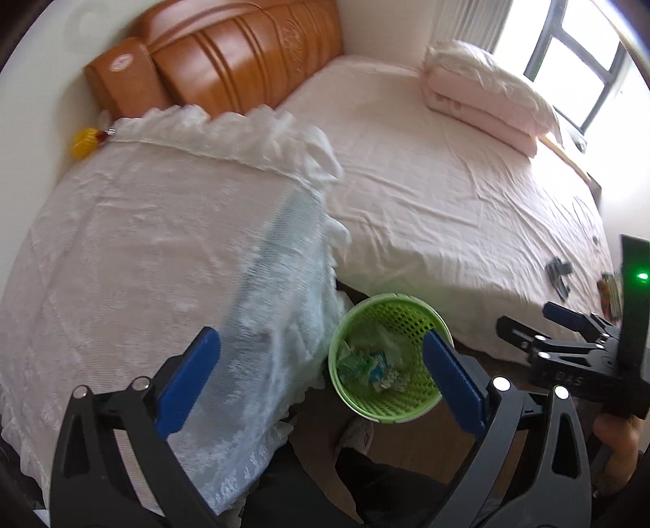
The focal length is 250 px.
* **the spot at pixel (243,417) z distance from camera:** 25 cm
* **far object the spot at pixel (375,225) vs the spot at pixel (174,121):** the spot at pixel (375,225)
* **the wastebasket near (386,356) distance from lens:** 67 cm
* **the spot at pixel (243,417) / the wastebasket near (386,356) distance:** 51 cm
* **the spot at pixel (422,457) depth estimate:** 77 cm
* **camera-to-spot at pixel (276,359) distance:** 29 cm
